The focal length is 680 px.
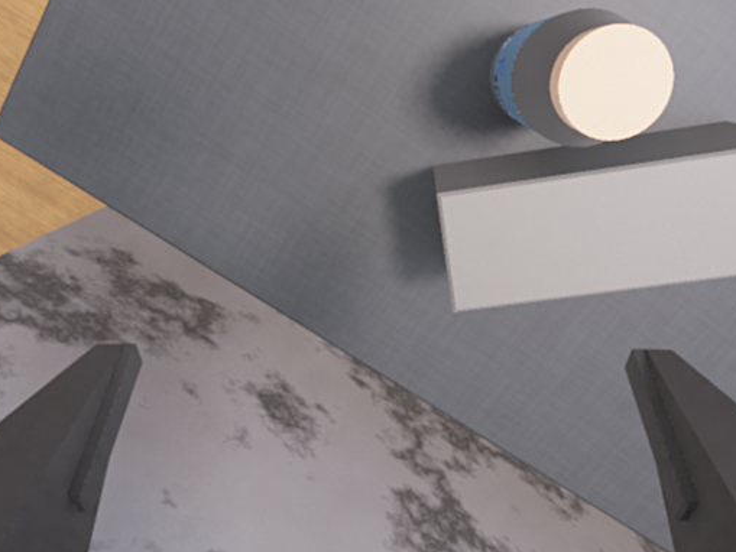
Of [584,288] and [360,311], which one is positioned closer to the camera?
[584,288]

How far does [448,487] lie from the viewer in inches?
21.08

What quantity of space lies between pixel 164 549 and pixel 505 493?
1.109ft

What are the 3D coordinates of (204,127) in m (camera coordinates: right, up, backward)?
(-0.077, 0.070, -0.318)

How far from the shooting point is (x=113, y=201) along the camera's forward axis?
0.332 metres

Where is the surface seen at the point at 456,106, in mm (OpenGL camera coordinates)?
(40, 77, -306)

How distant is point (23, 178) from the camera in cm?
111.9

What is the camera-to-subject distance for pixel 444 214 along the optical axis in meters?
0.249

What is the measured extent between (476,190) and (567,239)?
0.126 ft

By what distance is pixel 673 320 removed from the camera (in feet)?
1.080

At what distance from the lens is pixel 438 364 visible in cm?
34.6

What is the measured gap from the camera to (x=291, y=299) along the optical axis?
0.341 m

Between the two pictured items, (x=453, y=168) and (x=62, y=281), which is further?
(x=62, y=281)

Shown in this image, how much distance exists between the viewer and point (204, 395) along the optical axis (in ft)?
1.487

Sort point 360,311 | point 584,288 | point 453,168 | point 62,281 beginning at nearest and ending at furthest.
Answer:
point 584,288
point 453,168
point 360,311
point 62,281

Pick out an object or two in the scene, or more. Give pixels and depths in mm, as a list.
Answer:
- bottle [584, 78]: 182 mm
- block [625, 214]: 244 mm

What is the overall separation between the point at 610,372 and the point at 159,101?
256 millimetres

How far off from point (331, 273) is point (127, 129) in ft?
0.388
